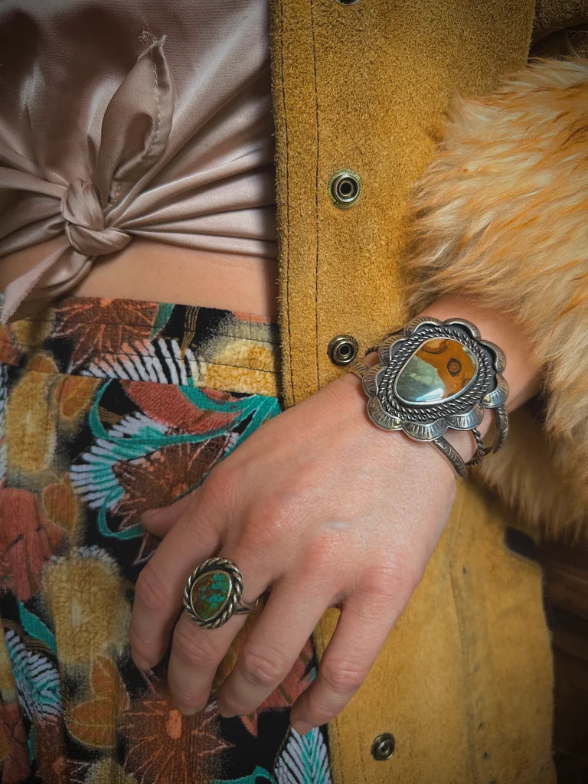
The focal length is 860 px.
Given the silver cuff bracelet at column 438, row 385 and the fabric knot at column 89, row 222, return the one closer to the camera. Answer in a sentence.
Comparing the silver cuff bracelet at column 438, row 385 with the fabric knot at column 89, row 222, the nearer to the camera is the silver cuff bracelet.
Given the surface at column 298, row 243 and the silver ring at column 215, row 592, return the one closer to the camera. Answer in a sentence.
Comparing the surface at column 298, row 243 with the silver ring at column 215, row 592, the nearer to the camera is the silver ring at column 215, row 592.
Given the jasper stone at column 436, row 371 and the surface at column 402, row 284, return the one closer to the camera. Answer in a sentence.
Comparing the jasper stone at column 436, row 371 with the surface at column 402, row 284, the nearer to the camera is the jasper stone at column 436, row 371.
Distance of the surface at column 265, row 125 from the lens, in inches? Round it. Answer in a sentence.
The z-distance from the camera to the surface at column 265, row 125 is 15 inches.
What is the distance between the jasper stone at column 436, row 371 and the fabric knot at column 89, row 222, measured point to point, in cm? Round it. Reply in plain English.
Straight-line distance, the jasper stone at column 436, row 371 to the fabric knot at column 89, row 222: 17 centimeters.
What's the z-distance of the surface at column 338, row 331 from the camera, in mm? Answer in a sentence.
The depth of the surface at column 338, row 331 is 382 millimeters.
